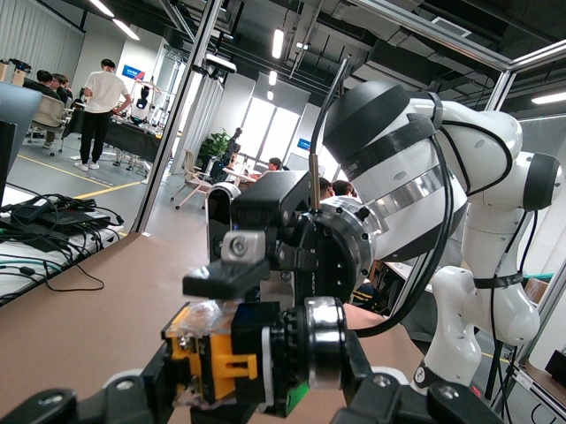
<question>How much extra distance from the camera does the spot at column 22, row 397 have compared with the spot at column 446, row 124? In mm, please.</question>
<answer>roughly 89 mm</answer>
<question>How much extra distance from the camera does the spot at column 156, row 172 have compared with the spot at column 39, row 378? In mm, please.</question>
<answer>roughly 812 mm</answer>
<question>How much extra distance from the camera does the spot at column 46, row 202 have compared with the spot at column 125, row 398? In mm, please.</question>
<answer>roughly 1080 mm</answer>
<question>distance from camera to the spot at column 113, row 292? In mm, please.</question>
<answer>roughly 955 mm</answer>
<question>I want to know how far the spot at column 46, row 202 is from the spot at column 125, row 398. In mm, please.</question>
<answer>roughly 1339 mm</answer>
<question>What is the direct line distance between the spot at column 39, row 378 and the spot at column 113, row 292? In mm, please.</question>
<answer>roughly 366 mm</answer>
